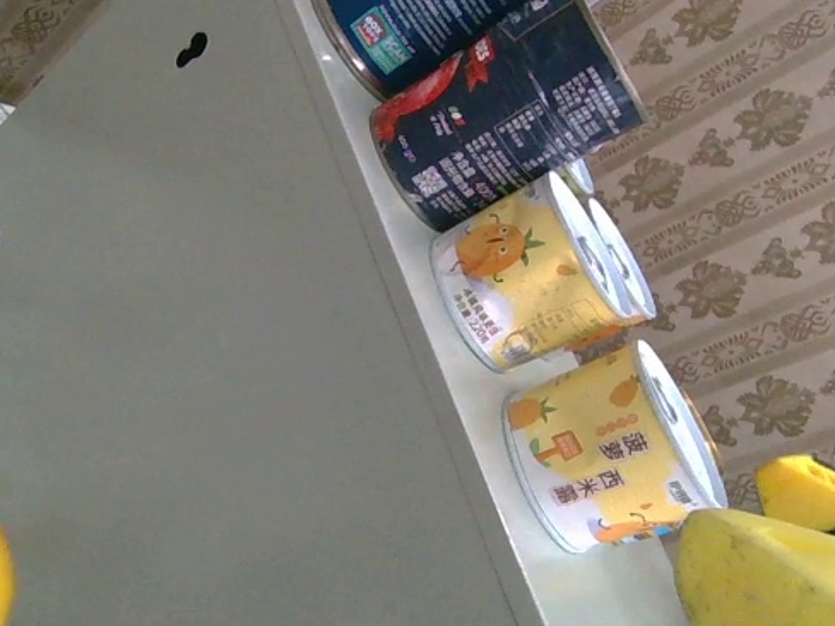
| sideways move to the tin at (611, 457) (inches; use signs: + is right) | 4.3 |
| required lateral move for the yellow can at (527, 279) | right |
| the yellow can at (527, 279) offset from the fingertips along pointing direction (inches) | 7.4 |
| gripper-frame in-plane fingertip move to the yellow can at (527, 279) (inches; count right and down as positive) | 3.2, 1.6 |
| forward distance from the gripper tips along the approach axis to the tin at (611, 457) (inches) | 5.5 |
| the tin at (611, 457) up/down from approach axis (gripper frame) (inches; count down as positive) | 3.8 |
